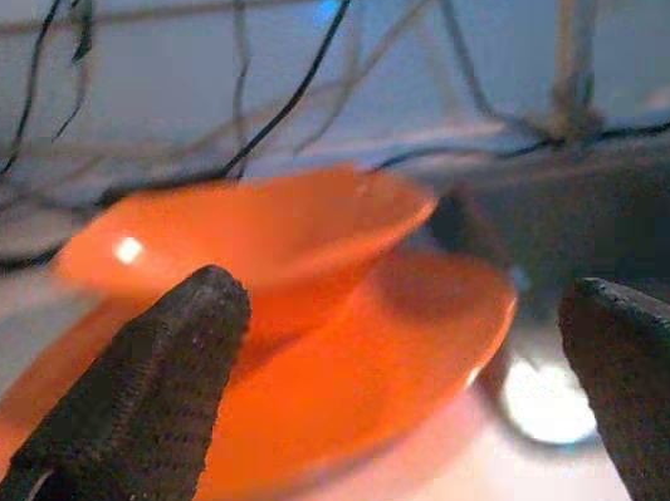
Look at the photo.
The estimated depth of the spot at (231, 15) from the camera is 54.1 cm.
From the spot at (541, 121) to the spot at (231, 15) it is 38.1 cm.
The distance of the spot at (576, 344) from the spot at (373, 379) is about 14.5 cm.
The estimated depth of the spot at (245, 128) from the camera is 58.6 cm.
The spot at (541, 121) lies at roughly 61.4 cm from the camera.
